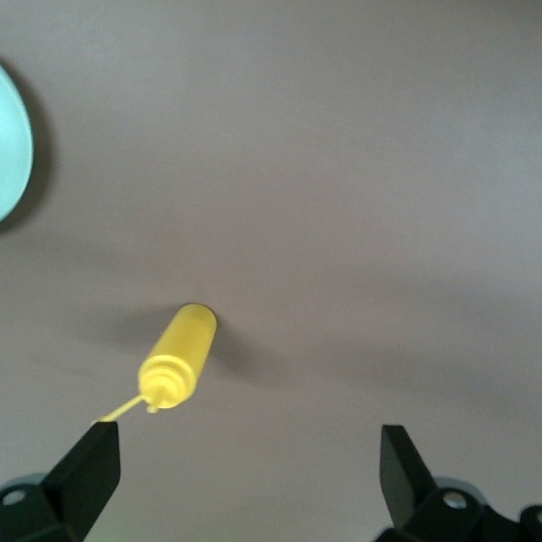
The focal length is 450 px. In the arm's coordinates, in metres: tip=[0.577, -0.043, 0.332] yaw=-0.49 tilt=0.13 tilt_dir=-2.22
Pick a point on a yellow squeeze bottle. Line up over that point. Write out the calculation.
Yellow squeeze bottle: pixel (168, 376)
Going straight down, the gripper lands at: (276, 252)
Error right in the image ≈ -0.086 m
Error up in the image ≈ -0.075 m
Image right, in the arm's axes = (cos(yaw), sin(yaw)) = (cos(-0.49), sin(-0.49)) = (0.882, -0.471)
Image up, in the arm's axes = (-sin(yaw), cos(yaw)) = (0.471, 0.882)
Move = error right × image right + error up × image up = -0.086 × (0.882, -0.471) + (-0.075) × (0.471, 0.882) = (-0.111, -0.026) m
Goal = tip + move = (0.577, -0.043) + (-0.111, -0.026) = (0.466, -0.069) m
Distance to move = √((-0.111)² + (-0.026)²) = 0.114 m
Lined up to begin with (within 0.02 m)? 0.114 ≥ 0.02, so no
